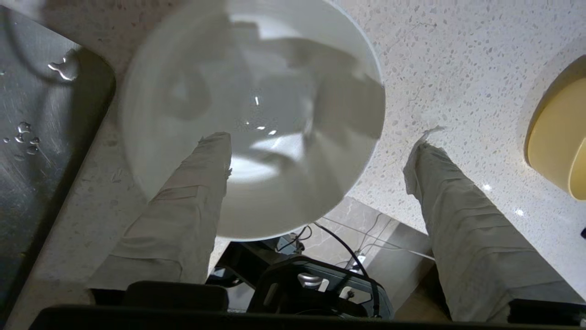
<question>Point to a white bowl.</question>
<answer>(256,105)</answer>
